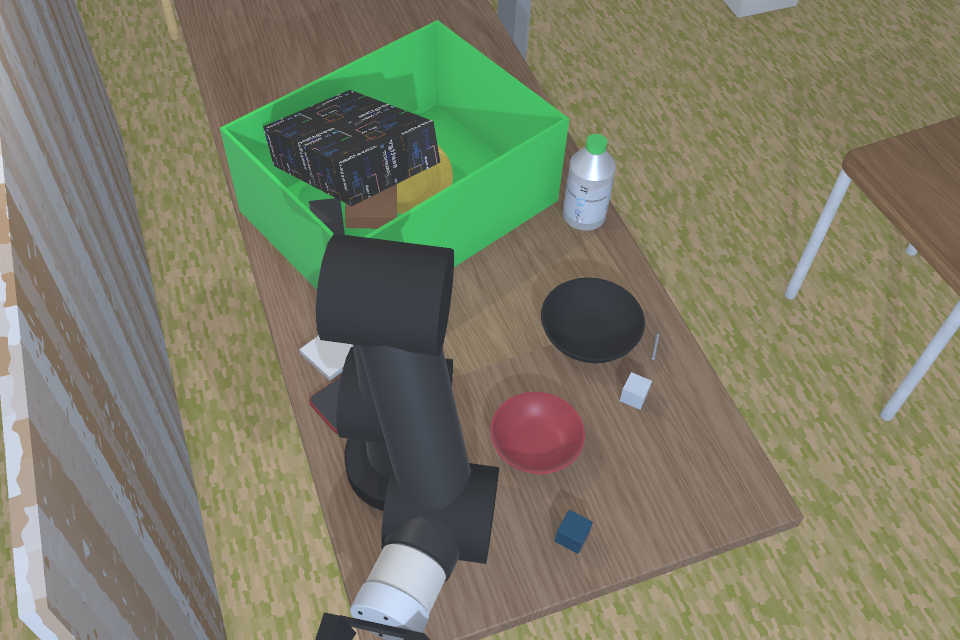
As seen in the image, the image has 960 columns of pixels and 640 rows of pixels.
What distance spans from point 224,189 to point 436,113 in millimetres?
1087

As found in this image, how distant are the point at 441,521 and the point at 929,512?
4.720ft

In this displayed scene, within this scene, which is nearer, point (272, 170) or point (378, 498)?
point (378, 498)

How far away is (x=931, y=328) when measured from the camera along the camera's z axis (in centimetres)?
233.9

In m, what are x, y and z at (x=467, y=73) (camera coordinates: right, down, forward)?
(-0.020, -0.393, 1.524)

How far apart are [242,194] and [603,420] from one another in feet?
2.07

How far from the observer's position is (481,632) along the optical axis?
1.11 metres

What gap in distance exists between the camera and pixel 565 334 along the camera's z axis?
4.468ft

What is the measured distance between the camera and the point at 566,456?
123.3 centimetres

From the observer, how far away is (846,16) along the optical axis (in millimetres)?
3098

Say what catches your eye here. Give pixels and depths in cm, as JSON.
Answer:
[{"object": "tile", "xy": [326, 356], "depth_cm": 131.9}]

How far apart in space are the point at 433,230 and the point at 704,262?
1.28m

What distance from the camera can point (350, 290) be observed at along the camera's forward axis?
0.89 m

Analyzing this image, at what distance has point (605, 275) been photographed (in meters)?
1.44

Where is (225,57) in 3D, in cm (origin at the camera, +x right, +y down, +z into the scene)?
(-45.5, -47.0, 171.3)

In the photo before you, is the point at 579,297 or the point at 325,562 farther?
the point at 325,562

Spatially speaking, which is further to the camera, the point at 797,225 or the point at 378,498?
the point at 797,225

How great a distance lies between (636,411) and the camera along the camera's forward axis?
1.29 m
